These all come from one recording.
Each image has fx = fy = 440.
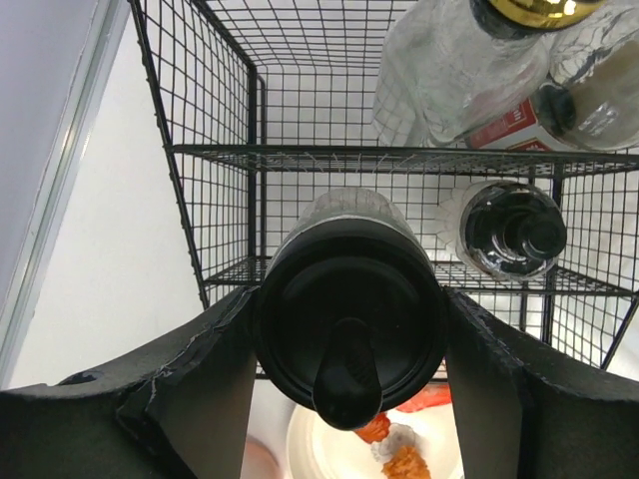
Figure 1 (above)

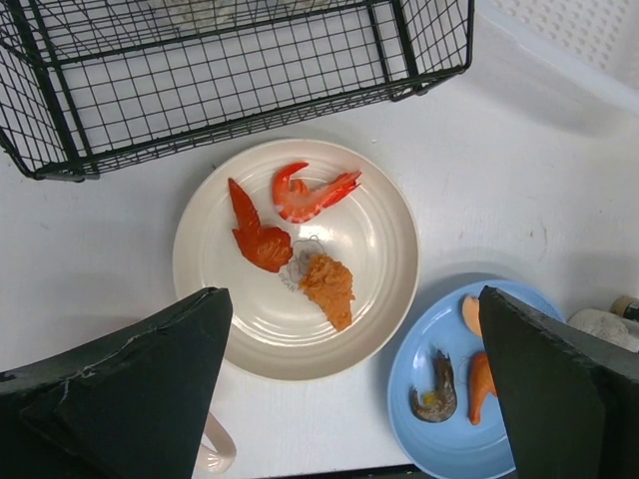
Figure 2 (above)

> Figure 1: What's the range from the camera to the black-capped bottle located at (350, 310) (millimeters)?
124mm
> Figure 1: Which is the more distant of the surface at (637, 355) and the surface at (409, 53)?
the surface at (637, 355)
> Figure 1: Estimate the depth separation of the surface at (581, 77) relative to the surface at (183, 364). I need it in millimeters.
87mm
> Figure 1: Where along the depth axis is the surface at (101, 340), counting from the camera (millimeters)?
436mm
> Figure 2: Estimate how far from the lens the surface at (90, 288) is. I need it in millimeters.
350mm
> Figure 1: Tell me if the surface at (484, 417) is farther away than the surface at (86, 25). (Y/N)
N
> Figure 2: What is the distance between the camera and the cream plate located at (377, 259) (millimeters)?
382mm
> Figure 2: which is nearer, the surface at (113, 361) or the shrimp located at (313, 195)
the surface at (113, 361)
